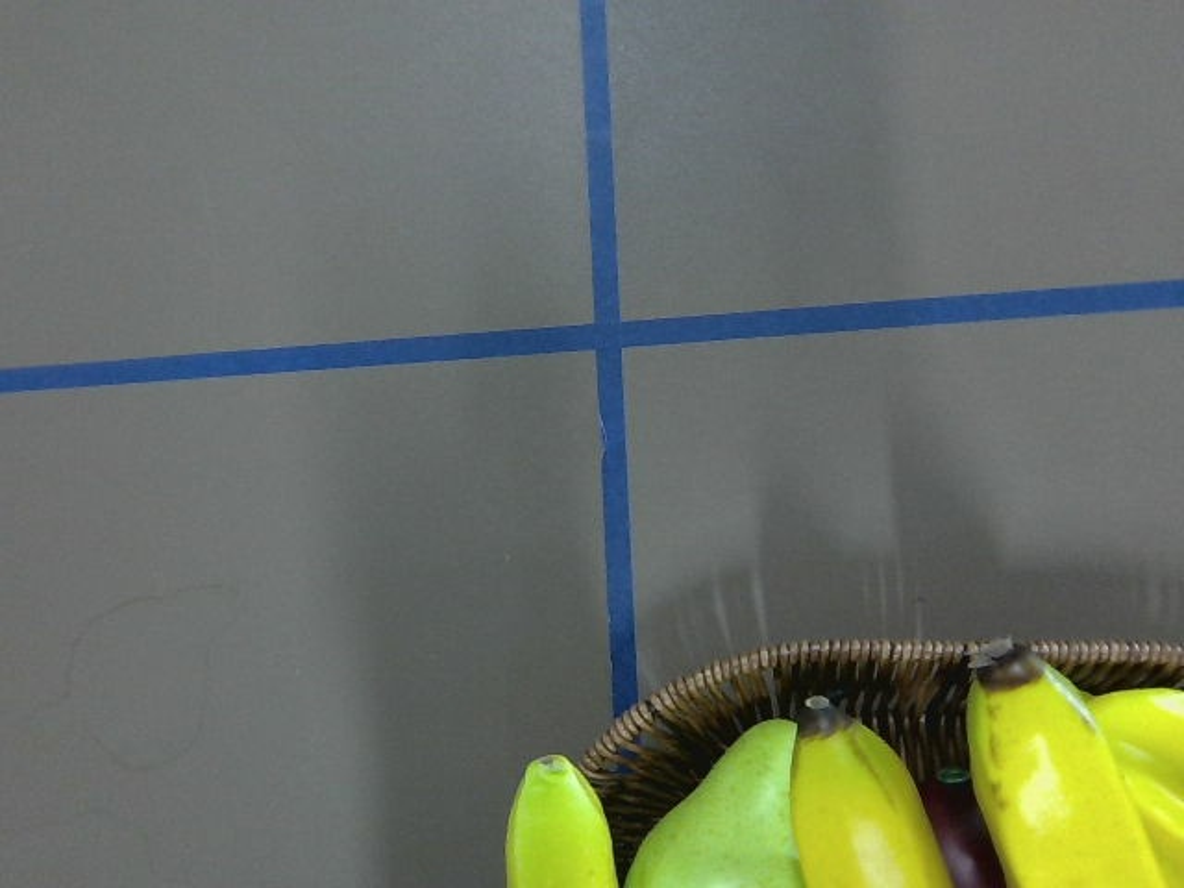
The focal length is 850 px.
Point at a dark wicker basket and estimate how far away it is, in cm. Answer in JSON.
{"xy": [901, 685], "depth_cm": 29.2}
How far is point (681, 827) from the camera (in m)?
0.269
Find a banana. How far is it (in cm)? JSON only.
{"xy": [861, 824], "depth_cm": 21.9}
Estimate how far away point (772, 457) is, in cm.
32.3
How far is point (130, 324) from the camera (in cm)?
35.1
